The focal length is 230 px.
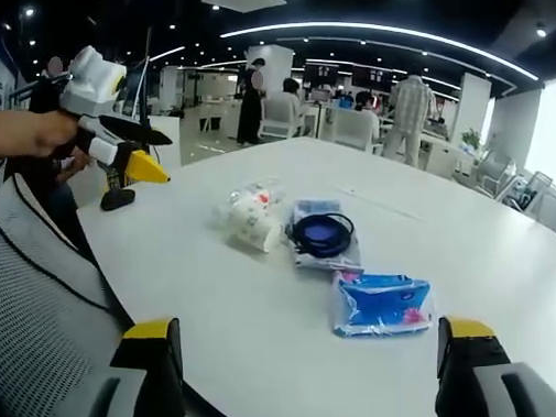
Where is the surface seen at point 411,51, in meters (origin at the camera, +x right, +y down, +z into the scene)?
(2.827, -3.658, 3.691)

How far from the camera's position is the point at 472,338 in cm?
5.9

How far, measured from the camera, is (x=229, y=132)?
15.509 feet

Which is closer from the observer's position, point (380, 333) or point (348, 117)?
point (380, 333)

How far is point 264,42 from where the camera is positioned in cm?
514.4

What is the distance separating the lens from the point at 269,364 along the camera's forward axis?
8.02 inches

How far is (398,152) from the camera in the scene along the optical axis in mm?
2569

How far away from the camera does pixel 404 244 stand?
0.409m

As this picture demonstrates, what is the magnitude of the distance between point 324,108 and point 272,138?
133.8 cm

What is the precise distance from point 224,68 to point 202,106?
4.354 ft

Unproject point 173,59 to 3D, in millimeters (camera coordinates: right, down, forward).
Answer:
(-3187, -4311, 5241)

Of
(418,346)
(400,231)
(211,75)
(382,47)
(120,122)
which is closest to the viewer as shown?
(418,346)

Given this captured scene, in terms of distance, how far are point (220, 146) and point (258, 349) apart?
3.985m

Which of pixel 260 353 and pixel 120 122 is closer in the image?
pixel 260 353

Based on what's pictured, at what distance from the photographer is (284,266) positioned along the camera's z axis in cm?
34.6

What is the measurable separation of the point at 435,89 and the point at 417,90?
3.594m

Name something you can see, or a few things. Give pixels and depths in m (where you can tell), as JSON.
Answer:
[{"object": "blue pack", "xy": [380, 303], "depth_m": 0.245}, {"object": "cup", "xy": [249, 217], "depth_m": 0.364}, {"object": "cable coil", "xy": [324, 233]}, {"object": "table", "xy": [282, 336], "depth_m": 0.238}]

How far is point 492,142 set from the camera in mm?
3508
